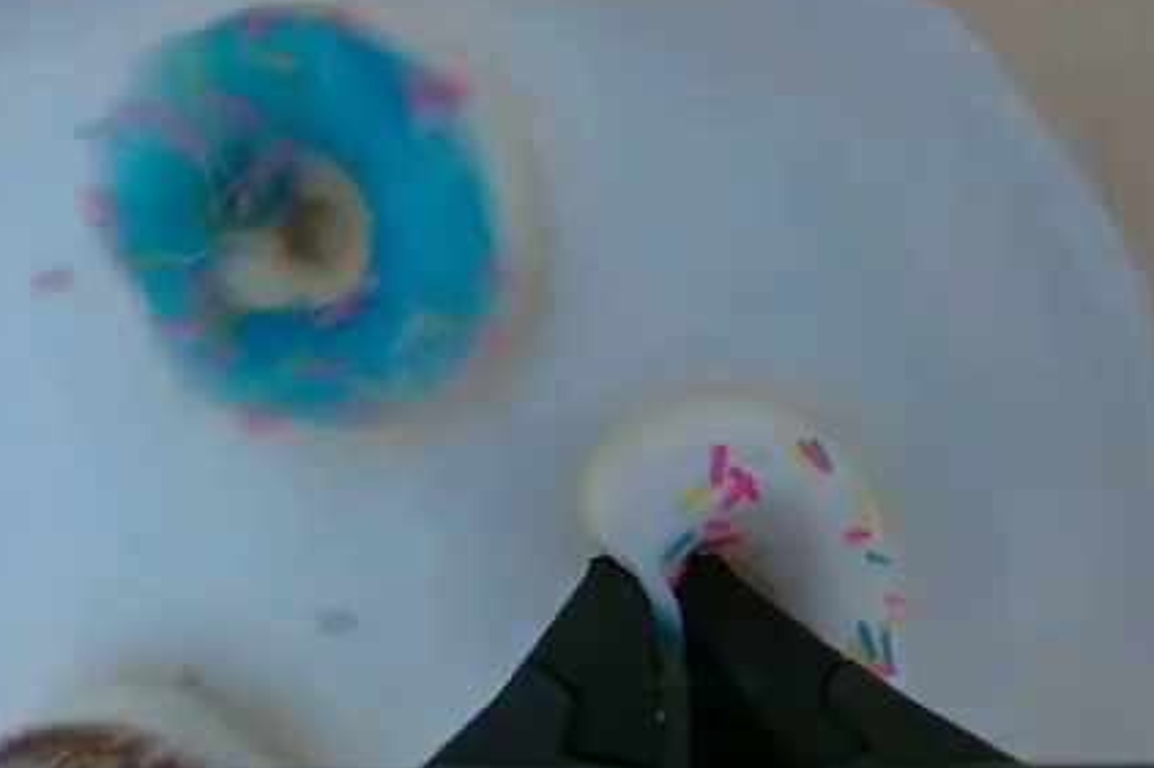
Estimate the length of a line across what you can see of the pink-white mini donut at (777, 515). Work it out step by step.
Actual span ~ 4.1 cm
Edges: (584, 486), (894, 555)
Span in the image = sqrt((894 - 584)**2 + (555 - 486)**2) = 318 px
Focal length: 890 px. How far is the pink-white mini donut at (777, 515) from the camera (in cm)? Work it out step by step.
Distance from the camera = focal length * actual span / span in the image = 890 * 4.1 / 318 = 11.5 cm
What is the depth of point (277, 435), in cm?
11.7
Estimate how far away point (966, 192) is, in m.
0.108
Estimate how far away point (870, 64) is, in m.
0.104
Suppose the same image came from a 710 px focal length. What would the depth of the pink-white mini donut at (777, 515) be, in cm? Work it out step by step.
Distance from the camera = focal length * actual span / span in the image = 710 * 4.1 / 318 = 9.2 cm
